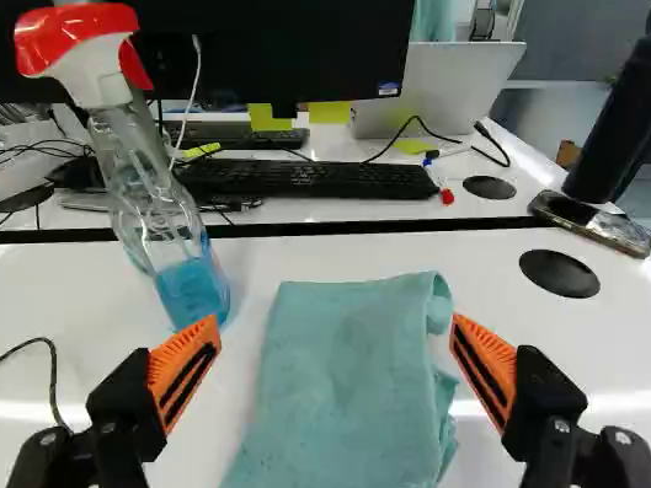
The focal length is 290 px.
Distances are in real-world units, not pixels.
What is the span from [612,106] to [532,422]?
0.546 m

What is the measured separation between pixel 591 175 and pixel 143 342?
67.8 centimetres

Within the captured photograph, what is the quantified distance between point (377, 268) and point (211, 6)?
405 mm

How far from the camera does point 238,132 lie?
730 millimetres

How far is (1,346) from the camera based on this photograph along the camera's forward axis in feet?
0.956

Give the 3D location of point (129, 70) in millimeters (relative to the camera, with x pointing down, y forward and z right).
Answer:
(-124, 215, -140)

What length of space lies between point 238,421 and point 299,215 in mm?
304

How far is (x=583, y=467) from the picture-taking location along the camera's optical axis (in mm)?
96

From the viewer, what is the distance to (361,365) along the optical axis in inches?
8.81

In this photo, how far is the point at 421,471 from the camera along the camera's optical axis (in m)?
0.159

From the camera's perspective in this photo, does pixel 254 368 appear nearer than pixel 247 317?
Yes

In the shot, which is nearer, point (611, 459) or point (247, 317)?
point (611, 459)

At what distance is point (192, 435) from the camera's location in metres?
0.228

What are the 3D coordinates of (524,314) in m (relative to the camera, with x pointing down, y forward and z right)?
(0.078, 0.318, 0.222)

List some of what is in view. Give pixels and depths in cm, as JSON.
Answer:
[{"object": "green towel", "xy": [339, 406], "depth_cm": 20.3}, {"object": "black bottle", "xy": [634, 111], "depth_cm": 40.5}, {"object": "keyboard", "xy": [308, 177], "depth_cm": 51.1}, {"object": "phone", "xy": [592, 223], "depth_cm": 43.0}, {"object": "spray bottle", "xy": [179, 240], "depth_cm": 24.6}]

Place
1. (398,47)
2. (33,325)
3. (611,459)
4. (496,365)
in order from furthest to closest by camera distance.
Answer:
(398,47) → (33,325) → (496,365) → (611,459)

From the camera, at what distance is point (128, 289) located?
1.159 feet

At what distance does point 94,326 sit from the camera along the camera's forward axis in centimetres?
31.1
